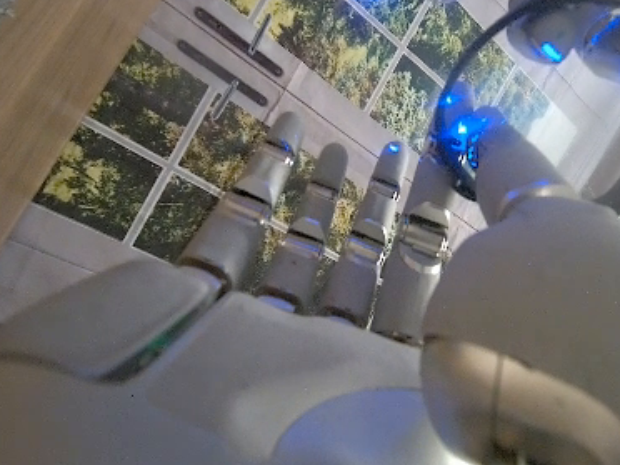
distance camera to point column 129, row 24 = 18.8 inches.
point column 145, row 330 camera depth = 2.7 inches.
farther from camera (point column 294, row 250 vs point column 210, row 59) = Point column 210, row 59.
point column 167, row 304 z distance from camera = 3.0 inches.
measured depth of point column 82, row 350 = 2.5 inches.
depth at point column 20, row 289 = 22.5 inches.
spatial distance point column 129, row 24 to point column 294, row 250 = 17.8 inches.
